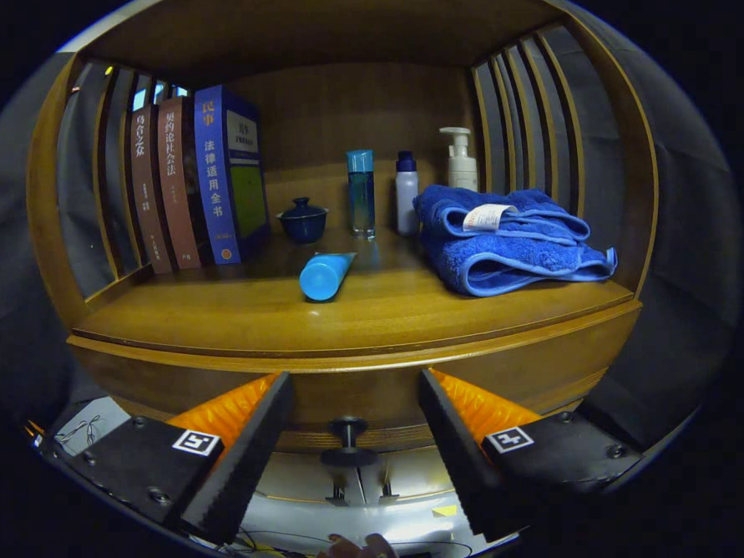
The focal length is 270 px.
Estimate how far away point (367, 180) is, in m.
0.374
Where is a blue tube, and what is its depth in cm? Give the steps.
Position in the image: (325, 275)
Edges: (305, 265), (343, 282)
Apparent size = sqrt((343 - 305)^2 + (282 - 265)^2) = 42 px
True size ≈ 3.4 cm
Distance = focal length * true size / apparent size = 270 * 3.4 / 42 = 21.9 cm
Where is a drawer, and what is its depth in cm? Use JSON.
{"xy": [365, 395], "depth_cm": 14.2}
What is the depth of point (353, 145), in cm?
44.2
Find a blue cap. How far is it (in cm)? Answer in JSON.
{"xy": [406, 193], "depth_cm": 37.8}
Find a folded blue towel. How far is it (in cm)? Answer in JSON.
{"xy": [511, 241], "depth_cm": 20.1}
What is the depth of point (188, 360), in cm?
14.4
